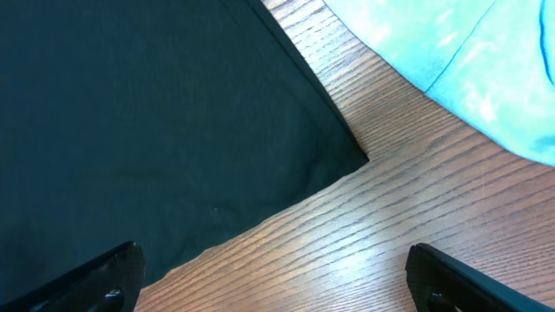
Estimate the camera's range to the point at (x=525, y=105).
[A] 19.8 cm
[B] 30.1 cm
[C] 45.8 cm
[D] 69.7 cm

A

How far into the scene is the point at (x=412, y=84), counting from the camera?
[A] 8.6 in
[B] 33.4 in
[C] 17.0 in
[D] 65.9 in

A

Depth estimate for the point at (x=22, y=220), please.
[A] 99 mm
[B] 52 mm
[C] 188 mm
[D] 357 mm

D

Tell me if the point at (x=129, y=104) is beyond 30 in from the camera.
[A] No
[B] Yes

A

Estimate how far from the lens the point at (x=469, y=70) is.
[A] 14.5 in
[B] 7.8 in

B

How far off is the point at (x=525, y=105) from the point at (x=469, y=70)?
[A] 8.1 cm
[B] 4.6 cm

B

